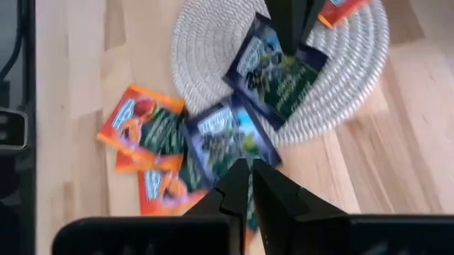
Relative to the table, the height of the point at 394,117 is 0 mm.
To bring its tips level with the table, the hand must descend 89 mm.
